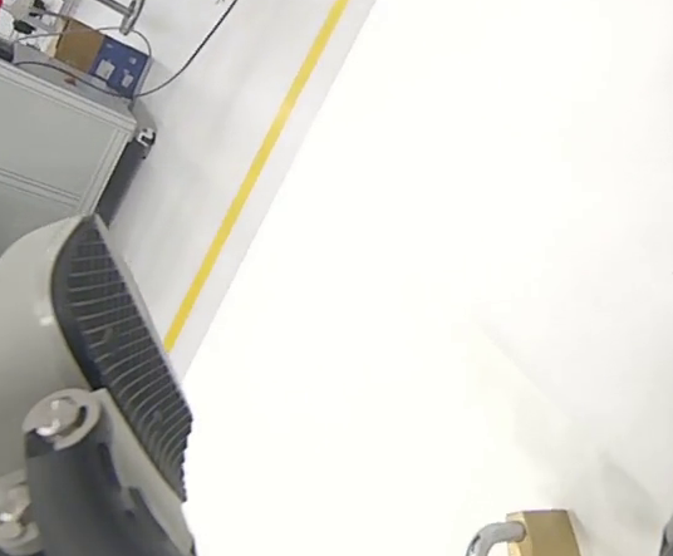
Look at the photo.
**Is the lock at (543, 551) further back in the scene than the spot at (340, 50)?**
No.

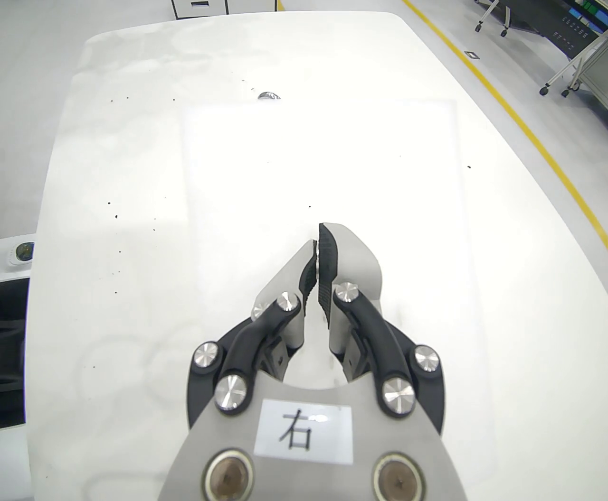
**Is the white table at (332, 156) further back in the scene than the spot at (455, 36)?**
No.

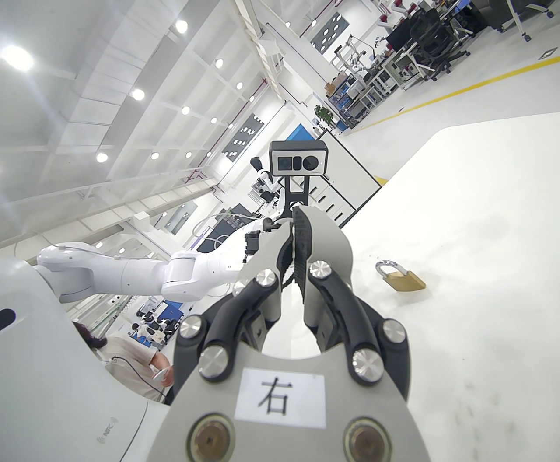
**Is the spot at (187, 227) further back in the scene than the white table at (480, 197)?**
Yes.

